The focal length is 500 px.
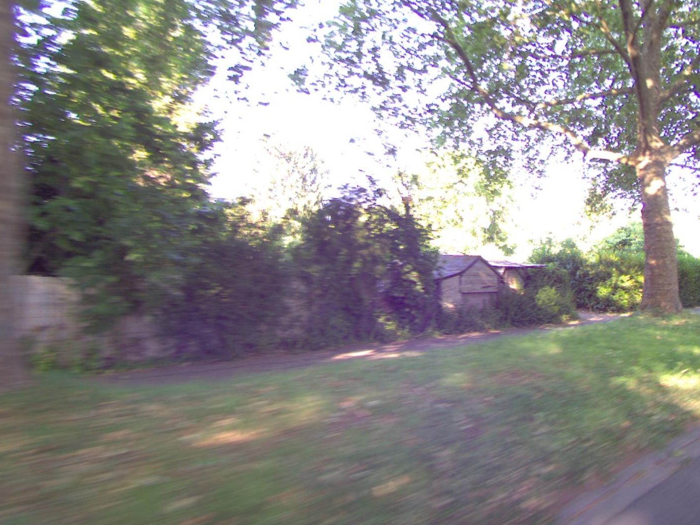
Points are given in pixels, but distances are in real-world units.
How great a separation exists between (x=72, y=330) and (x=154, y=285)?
5.43 feet

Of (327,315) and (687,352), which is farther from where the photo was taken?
(327,315)

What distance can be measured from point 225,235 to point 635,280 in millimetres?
19498

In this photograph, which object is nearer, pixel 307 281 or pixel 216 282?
pixel 216 282

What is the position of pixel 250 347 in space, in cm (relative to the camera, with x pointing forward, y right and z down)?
(1144, -223, 184)

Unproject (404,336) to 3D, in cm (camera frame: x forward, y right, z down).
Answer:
(1367, 151, 196)

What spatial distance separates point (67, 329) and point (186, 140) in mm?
4145

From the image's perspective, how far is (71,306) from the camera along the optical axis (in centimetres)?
944

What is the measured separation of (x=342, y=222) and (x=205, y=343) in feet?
14.9

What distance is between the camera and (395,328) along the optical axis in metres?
13.9

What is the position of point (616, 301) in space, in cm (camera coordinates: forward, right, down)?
(2201, 1221, 172)

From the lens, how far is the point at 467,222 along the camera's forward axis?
55.4 m

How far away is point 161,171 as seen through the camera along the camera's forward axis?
1177cm

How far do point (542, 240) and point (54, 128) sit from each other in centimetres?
2633

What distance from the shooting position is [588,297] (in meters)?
23.0

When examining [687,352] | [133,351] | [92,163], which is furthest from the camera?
[92,163]

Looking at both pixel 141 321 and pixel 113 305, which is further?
pixel 141 321

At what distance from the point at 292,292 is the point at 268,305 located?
132 centimetres

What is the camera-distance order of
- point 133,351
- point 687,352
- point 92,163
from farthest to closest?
point 92,163 > point 133,351 > point 687,352

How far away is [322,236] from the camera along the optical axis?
42.0 feet

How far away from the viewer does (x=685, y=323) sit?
1079cm

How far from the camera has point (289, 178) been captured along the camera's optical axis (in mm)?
68609

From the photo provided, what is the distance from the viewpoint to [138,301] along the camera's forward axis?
1017 centimetres
